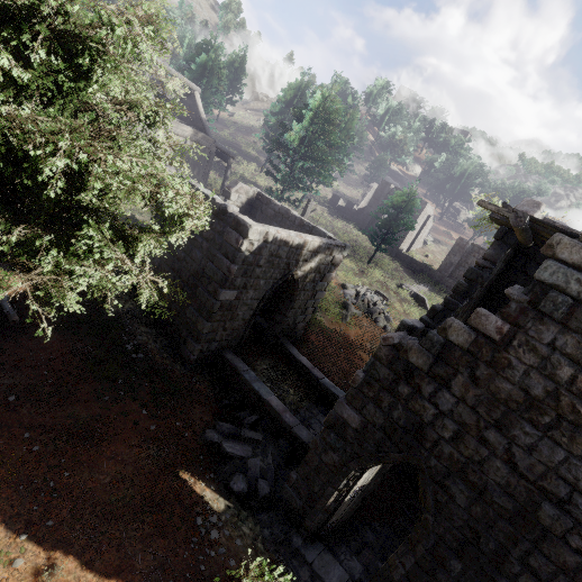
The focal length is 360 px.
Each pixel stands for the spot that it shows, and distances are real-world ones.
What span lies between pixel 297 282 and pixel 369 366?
5976 mm

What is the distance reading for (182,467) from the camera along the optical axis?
8.71 meters

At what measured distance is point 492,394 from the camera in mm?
6526

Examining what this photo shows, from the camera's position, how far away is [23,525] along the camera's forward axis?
6.29 metres

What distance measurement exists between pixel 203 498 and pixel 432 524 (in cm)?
499

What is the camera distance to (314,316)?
1822cm

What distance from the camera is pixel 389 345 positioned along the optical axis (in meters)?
7.64

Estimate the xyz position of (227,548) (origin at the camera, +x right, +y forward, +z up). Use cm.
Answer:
(-140, 781, -566)

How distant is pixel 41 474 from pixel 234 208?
306 inches

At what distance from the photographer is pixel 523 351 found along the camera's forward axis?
626 centimetres

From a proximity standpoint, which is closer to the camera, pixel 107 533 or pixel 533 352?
pixel 533 352

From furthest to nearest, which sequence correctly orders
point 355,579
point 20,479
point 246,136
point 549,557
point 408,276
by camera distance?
1. point 246,136
2. point 408,276
3. point 355,579
4. point 20,479
5. point 549,557

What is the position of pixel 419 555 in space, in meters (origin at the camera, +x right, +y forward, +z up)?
(2.55, 7.18, -5.26)

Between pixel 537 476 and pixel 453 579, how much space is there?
2689 mm

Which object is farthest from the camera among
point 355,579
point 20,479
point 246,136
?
point 246,136

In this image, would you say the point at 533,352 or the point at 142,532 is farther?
the point at 142,532

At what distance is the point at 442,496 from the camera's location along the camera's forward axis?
701cm

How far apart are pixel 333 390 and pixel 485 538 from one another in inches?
281

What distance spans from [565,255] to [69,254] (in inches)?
316

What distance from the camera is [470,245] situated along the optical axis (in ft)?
127

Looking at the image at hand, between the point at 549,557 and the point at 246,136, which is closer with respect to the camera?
the point at 549,557

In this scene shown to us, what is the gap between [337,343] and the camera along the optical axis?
18297 millimetres

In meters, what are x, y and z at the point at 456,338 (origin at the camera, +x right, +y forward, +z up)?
(3.09, 6.82, -0.89)
